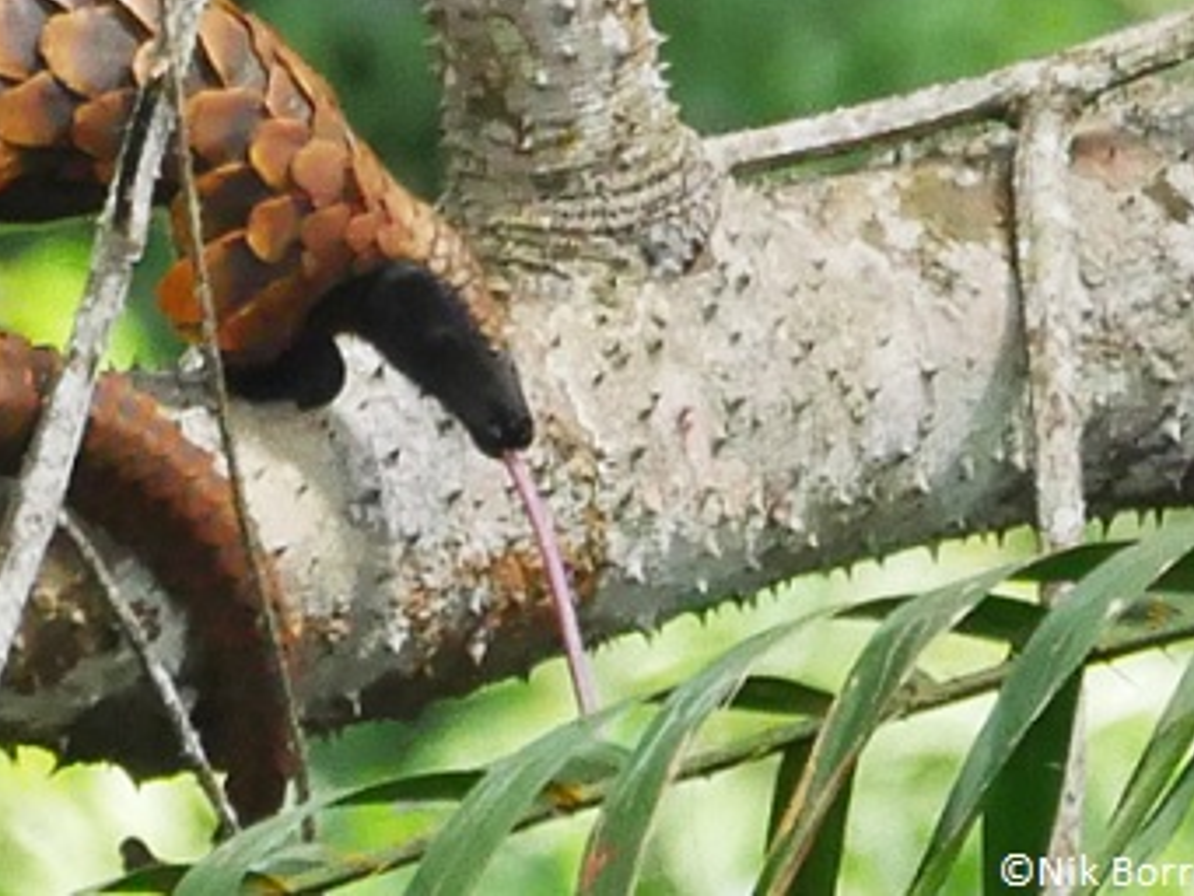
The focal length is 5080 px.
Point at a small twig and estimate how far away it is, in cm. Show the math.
Position in the image: (1048, 362)
Edges: (1041, 96), (1069, 852)
Size in the image = sqrt((1069 - 1041)^2 + (852 - 96)^2) = 757 px
Actual size ≈ 26.2 cm
Depth = focal length * actual size / size in the image = 5080 * 26.2 / 757 = 175.8 cm
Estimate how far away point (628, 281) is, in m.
1.739
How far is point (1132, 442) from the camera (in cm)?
178.7
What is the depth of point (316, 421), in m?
1.648
